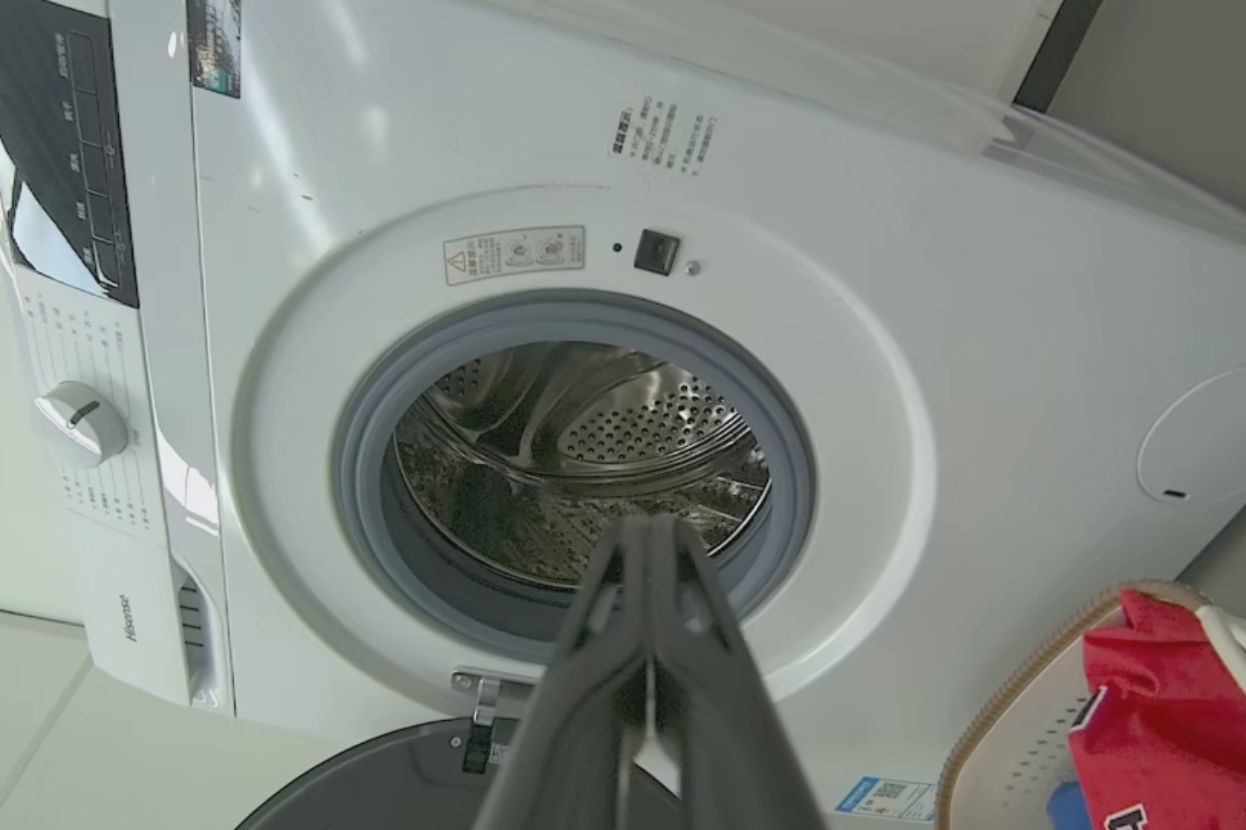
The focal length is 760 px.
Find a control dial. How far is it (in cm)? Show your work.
Pixel: (91, 434)
Edges: (58, 386), (104, 458)
Size in the image = sqrt((104 - 58)^2 + (458 - 386)^2) = 85 px
Actual size ≈ 5.1 cm
Distance = focal length * actual size / size in the image = 760 * 5.1 / 85 = 45.6 cm
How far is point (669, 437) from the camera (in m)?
0.96
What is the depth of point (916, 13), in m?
0.87
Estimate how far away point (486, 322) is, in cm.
45.3
